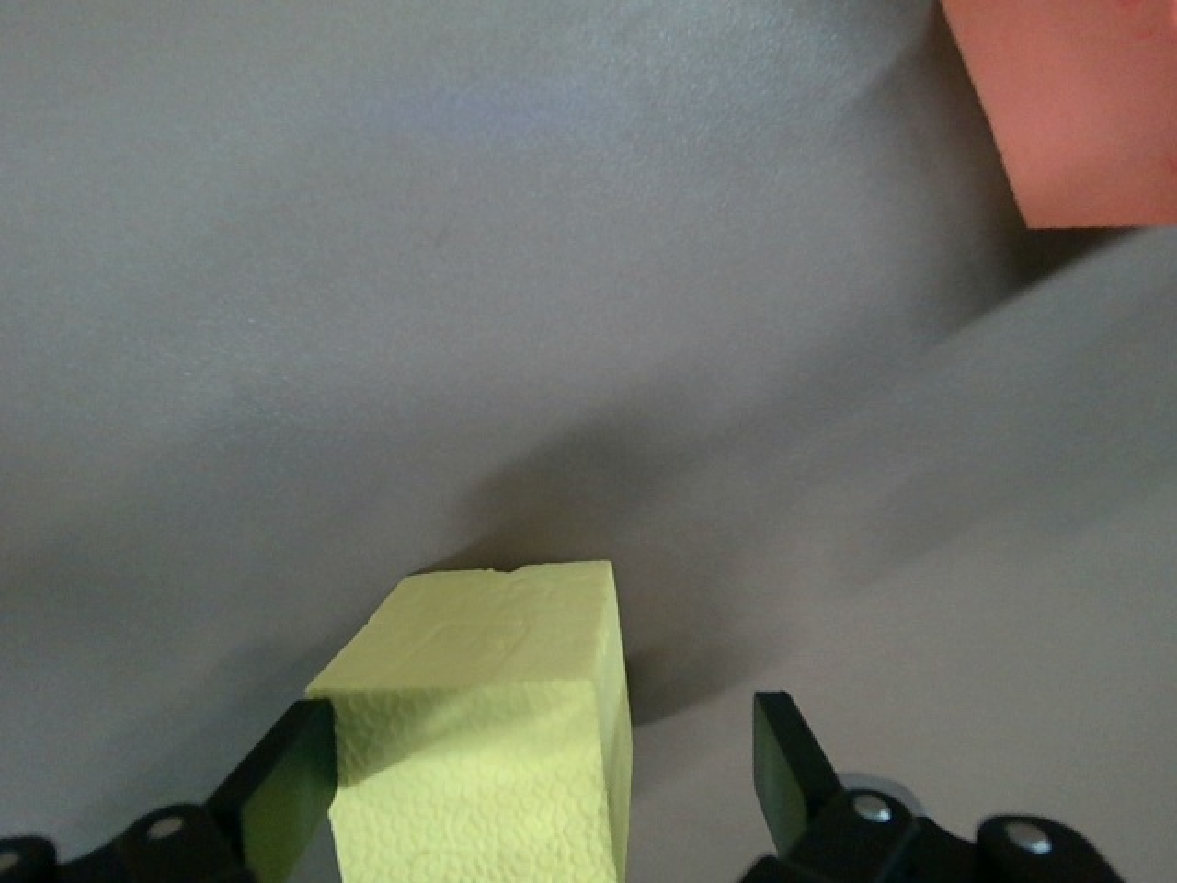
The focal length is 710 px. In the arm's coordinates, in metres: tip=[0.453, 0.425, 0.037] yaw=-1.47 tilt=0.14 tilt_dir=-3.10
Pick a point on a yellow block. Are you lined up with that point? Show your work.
Yellow block: at (488, 720)
Where the gripper would land: (546, 703)
Gap right in the image ≈ -0.010 m
Gap up in the image ≈ 0.013 m, after correcting for the viewing angle (in raw pixels, the point is below the landing spot)
Image right, in the arm's axes = (cos(yaw), sin(yaw)) = (cos(-1.47), sin(-1.47)) = (0.101, -0.995)
Image up, in the arm's axes = (-sin(yaw), cos(yaw)) = (0.995, 0.101)
Move = gap right × image right + gap up × image up = -0.010 × (0.101, -0.995) + 0.013 × (0.995, 0.101) = (0.012, 0.011) m
New position = tip + move = (0.453, 0.425) + (0.012, 0.011) = (0.465, 0.436) m
Length of the move = √(0.012² + 0.011²) = 0.016 m
Lined up (within 0.02 m)? 0.016 < 0.02, so yes
